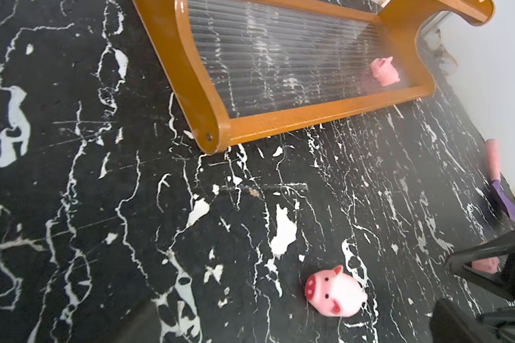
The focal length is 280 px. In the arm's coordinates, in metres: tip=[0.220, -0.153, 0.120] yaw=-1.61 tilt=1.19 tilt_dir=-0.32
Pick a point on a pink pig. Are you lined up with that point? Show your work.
Pink pig: pixel (335, 294)
Spot straight below the gripper: (189, 340)
Gap right in the picture ≈ 0.096 m
Gap up in the picture ≈ 0.031 m
Picture right, in the arm's axes = (cos(yaw), sin(yaw)) = (cos(-1.61), sin(-1.61)) = (-0.039, -0.999)
Picture up, in the arm's axes = (-sin(yaw), cos(yaw)) = (0.999, -0.039)
Move = gap right * picture right + gap up * picture up = 0.096 * (-0.039, -0.999) + 0.031 * (0.999, -0.039) = (0.027, -0.097) m
Target = tip + move = (0.220, -0.153) + (0.027, -0.097) = (0.247, -0.250) m
Distance to move = sqrt(0.027^2 + (-0.097)^2) = 0.101 m
Lined up (within 0.02 m)? 0.101 >= 0.02, so no
